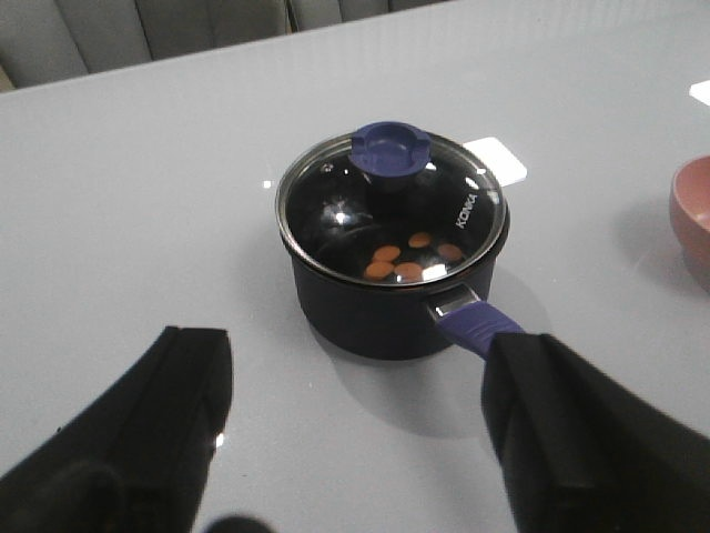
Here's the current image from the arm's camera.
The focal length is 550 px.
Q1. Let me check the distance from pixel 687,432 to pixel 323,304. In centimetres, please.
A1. 32.2

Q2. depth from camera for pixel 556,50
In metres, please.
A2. 0.780

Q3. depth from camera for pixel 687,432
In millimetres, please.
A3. 78

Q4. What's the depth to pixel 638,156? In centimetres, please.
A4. 59.6

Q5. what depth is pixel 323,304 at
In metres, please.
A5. 0.392

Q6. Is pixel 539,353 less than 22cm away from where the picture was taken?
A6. Yes

